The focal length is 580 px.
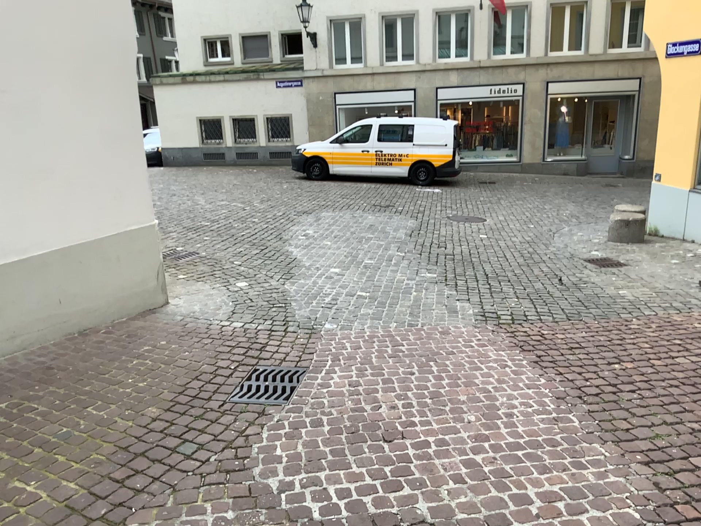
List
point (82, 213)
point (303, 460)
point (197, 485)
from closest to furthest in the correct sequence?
point (197, 485) < point (303, 460) < point (82, 213)

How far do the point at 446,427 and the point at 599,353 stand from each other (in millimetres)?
1799

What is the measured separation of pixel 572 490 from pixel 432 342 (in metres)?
2.04

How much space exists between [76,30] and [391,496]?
13.0 feet

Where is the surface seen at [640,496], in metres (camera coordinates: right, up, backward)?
(1.29, -1.01, -2.54)

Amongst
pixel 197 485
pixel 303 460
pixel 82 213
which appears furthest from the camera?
pixel 82 213

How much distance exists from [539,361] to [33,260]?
12.1ft

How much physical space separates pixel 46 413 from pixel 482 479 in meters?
2.42

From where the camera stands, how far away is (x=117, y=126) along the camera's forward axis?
15.5 feet

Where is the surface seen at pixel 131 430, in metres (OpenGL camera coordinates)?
(-1.16, -0.91, -3.17)

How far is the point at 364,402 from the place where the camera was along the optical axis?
3502 mm

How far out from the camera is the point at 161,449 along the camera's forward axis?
9.77 ft

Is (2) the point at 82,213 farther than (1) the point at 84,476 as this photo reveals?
Yes

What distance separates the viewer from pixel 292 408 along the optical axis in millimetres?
3457

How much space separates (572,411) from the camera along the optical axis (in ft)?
11.1

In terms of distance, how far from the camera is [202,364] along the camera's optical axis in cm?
411

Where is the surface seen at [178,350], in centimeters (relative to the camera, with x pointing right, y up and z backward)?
(-124, -65, -434)

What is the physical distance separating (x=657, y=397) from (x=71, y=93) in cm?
453

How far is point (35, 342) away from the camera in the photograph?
4.22 meters

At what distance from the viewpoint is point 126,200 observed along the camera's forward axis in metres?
4.82

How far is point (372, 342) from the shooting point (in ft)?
14.9

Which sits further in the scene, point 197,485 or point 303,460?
point 303,460
